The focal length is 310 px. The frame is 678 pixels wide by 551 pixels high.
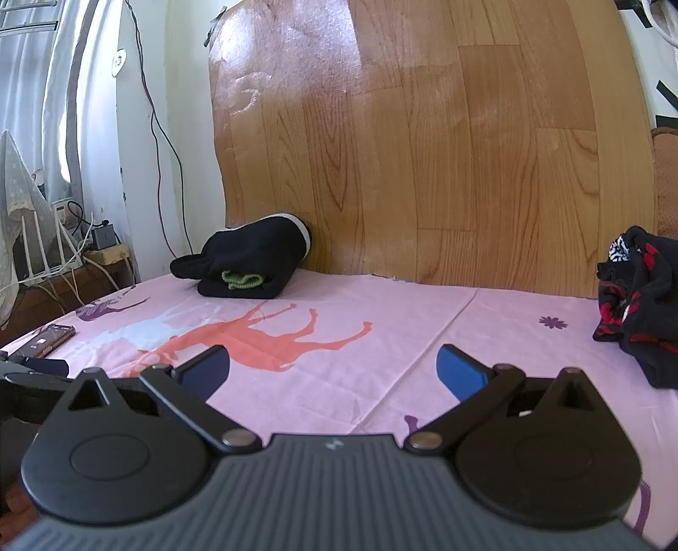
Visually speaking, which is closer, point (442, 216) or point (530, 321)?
point (530, 321)

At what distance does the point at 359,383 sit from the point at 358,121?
1.196 ft

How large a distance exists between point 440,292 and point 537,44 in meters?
0.36

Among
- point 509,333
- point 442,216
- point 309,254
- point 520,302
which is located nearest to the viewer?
point 509,333

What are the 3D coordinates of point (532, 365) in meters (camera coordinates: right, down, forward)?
(0.164, 0.077, 0.205)

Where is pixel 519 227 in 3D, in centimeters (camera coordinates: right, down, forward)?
(24.3, -5.4, 34.4)

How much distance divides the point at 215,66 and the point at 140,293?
0.48 meters

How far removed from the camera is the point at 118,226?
0.66 metres

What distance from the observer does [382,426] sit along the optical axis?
0.560 ft

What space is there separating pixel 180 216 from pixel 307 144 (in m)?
0.42

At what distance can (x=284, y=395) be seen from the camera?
21.0cm

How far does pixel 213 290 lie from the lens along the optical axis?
1.384ft

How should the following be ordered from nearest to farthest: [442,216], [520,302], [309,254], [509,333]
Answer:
[509,333] < [520,302] < [442,216] < [309,254]

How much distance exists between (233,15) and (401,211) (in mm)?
536

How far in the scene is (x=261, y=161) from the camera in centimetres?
53.9

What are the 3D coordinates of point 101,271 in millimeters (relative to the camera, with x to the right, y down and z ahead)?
(-542, 5, 601)

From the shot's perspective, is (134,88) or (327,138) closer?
(327,138)

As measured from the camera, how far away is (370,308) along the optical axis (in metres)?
0.35

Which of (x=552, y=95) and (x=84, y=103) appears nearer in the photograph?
(x=552, y=95)

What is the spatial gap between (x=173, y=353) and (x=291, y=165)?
0.36 meters

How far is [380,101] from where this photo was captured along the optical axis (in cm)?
39.4

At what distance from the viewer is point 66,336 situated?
1.026 feet

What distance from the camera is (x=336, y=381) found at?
0.22m
